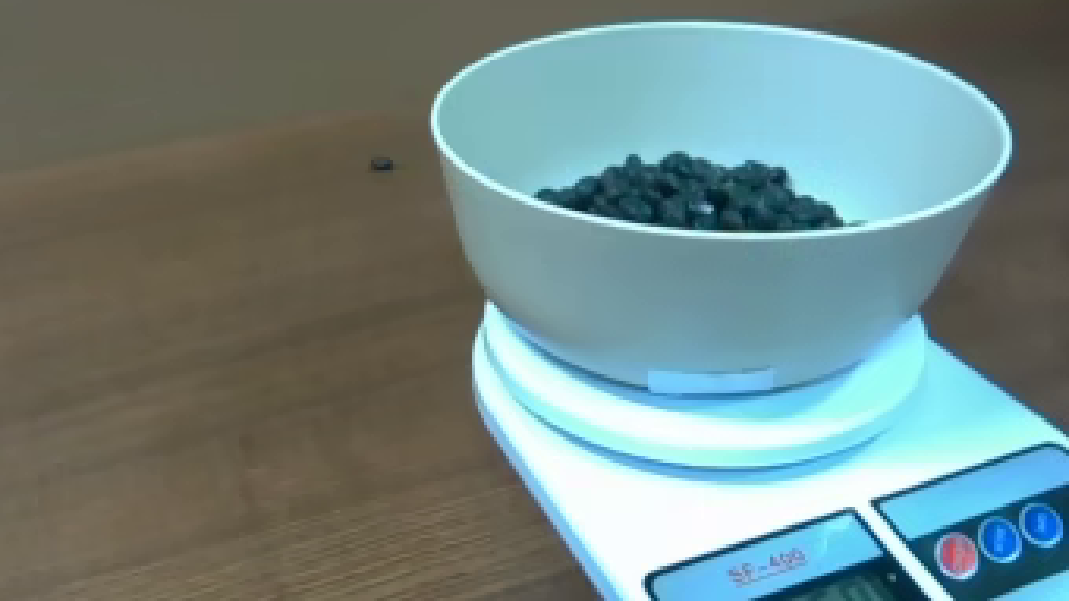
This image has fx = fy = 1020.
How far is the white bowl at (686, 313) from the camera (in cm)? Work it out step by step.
True size ≈ 13.7 cm
Edges: (454, 207), (979, 207)
Apparent size = 979 - 454 = 525 px
Distance from the camera = focal length · true size / apparent size = 1020 · 13.7 / 525 = 26.6 cm
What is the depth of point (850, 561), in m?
0.270
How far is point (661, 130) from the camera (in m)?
0.383
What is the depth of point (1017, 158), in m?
0.504
